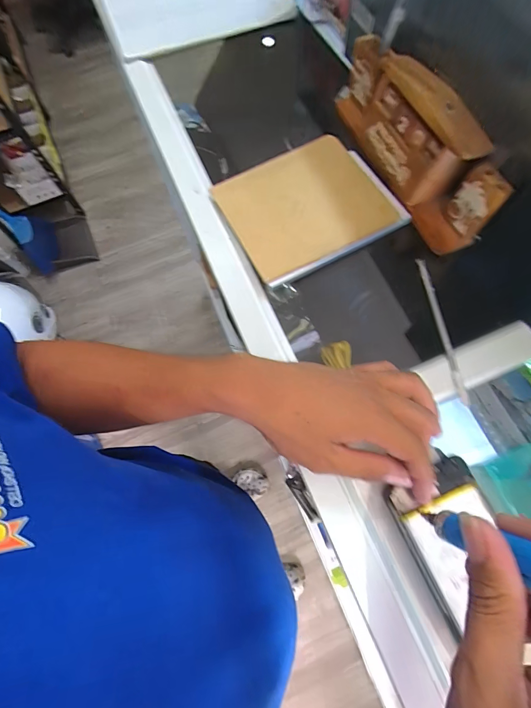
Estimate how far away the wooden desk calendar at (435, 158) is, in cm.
34.4
